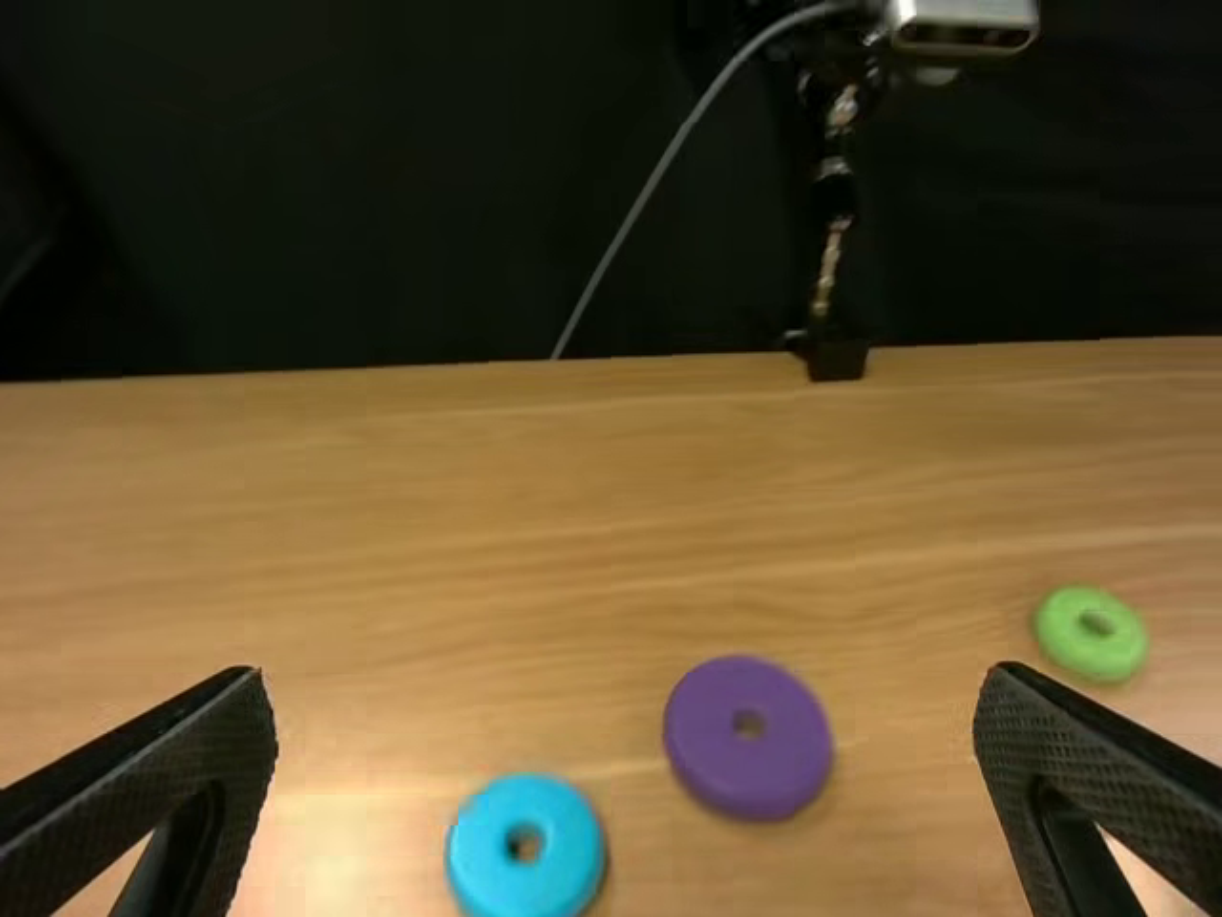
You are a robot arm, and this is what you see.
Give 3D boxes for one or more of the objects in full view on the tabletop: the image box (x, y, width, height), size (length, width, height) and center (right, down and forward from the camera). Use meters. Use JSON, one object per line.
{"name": "purple ring", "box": [664, 657, 168, 163], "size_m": [0.073, 0.071, 0.020], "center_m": [0.061, 0.130, 0.341]}

